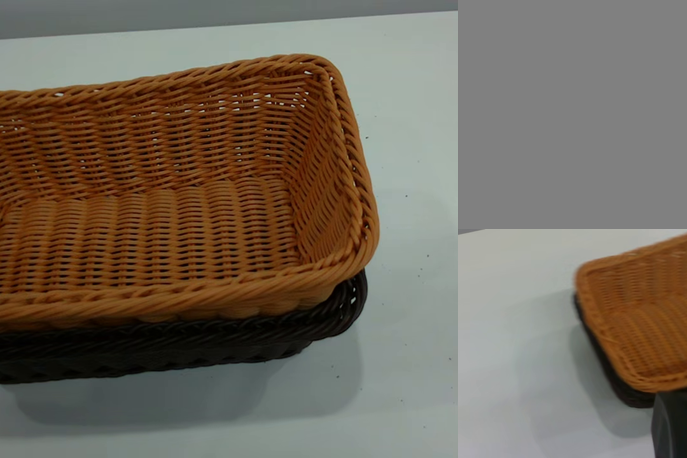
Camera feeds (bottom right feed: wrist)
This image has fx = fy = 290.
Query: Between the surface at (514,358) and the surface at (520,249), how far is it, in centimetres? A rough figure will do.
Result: 28 centimetres
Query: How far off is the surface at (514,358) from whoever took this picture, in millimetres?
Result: 493 millimetres
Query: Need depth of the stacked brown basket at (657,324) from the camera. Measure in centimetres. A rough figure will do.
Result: 51 centimetres
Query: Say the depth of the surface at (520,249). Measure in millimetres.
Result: 648 millimetres
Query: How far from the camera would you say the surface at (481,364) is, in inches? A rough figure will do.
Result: 19 inches
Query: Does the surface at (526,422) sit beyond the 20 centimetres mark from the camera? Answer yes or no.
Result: yes
